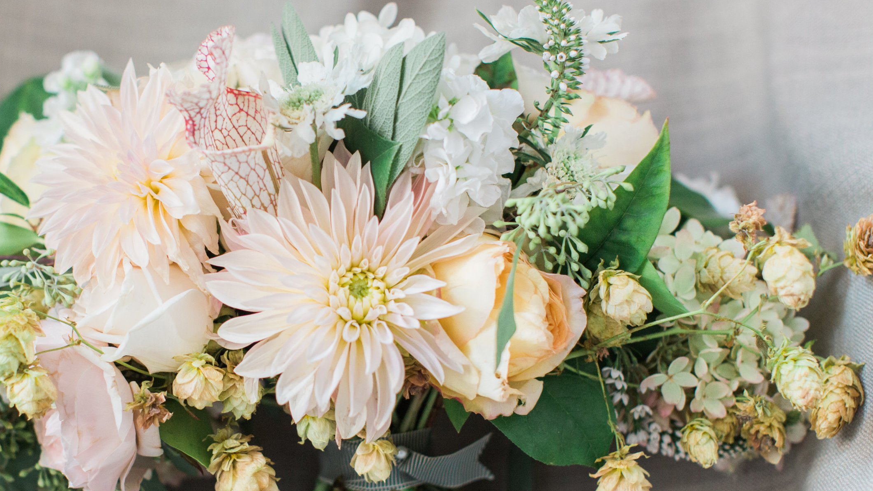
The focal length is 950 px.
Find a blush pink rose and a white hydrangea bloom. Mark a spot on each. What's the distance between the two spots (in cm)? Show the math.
Blush pink rose: pixel (90, 420), depth ≈ 39.7 cm
White hydrangea bloom: pixel (469, 143), depth ≈ 37.9 cm
Gap in the image plane ≈ 19.2 cm
Depth gap = 39.7 - 37.9 = 1.8 cm
Distance = √(gap in the image plane² + depth gap²) = √(19.2² + 1.8²) = 19.3 cm
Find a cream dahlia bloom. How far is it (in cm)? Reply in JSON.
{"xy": [341, 294], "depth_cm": 36.9}
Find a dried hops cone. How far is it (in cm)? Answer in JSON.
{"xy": [243, 475], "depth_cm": 39.6}
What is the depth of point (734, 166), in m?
0.57
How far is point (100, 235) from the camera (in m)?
0.38
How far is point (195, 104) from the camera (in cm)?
35.9
